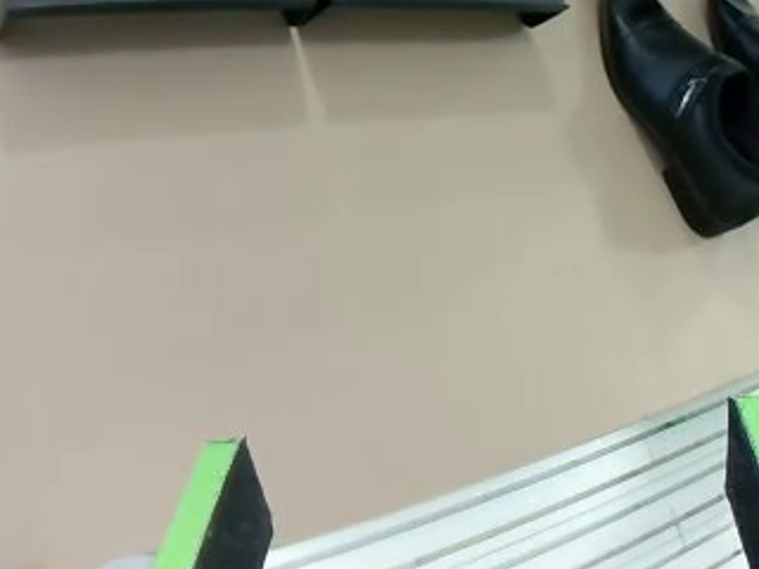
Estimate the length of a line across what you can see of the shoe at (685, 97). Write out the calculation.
Actual size: about 10.4 cm
Edge pixels: (639, 123), (741, 67)
Size in the image = sqrt((741 - 639)^2 + (123 - 67)^2) = 116 px
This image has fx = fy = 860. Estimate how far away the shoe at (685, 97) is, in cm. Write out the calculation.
Distance from the camera = focal length * actual size / size in the image = 860 * 10.4 / 116 = 77.1 cm
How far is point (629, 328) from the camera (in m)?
0.676
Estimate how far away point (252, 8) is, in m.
0.559
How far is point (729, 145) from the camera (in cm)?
71.5
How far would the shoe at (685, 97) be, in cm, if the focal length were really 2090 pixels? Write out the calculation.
Distance from the camera = focal length * actual size / size in the image = 2090 * 10.4 / 116 = 187.4 cm
